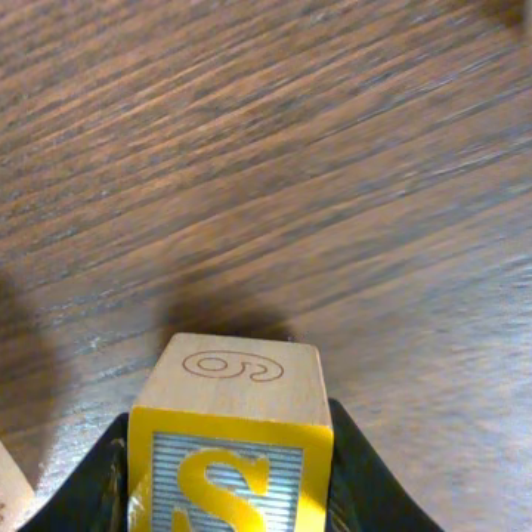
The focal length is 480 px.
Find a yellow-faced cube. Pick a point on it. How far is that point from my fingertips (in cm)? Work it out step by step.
Where the fingertips would meet: pixel (211, 436), depth ≈ 9.5 cm
Yellow-faced cube: pixel (231, 438), depth ≈ 7.4 cm
Ahead = object depth - fingertip depth = 7.4 - 9.5 = -2.1 cm
Right of the fingertips ≈ 0.3 cm
Down from the fingertips ≈ -0.7 cm
Distance = sqrt(ahead^2 + right^2 + down^2) = sqrt((-2.1)^2 + 0.3^2 + (-0.7)^2) = 2.2 cm
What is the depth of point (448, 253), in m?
0.095
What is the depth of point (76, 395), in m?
0.110
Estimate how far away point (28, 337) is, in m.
0.108
